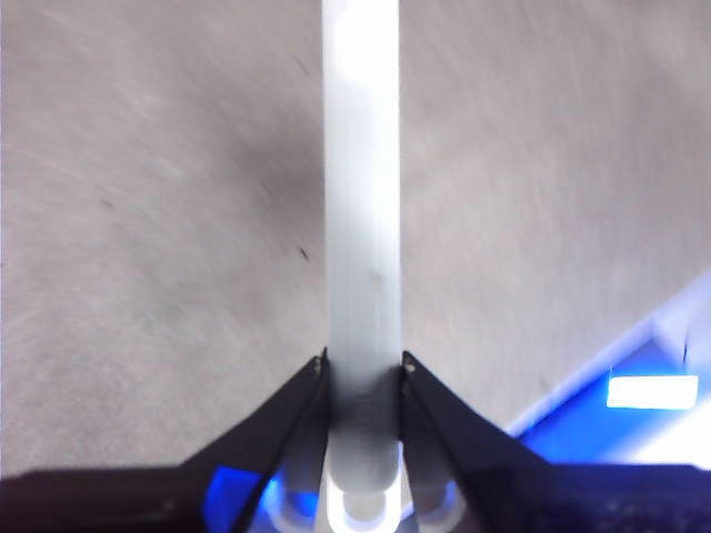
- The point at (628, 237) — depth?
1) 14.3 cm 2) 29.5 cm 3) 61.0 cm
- 2)
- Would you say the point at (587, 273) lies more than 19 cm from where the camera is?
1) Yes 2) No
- 1)
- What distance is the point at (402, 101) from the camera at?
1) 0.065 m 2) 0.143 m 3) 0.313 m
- 3)
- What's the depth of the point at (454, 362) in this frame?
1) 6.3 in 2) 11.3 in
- 2)
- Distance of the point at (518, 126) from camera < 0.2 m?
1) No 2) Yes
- 1)
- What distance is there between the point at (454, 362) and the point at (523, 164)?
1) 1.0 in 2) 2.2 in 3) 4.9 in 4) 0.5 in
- 3)
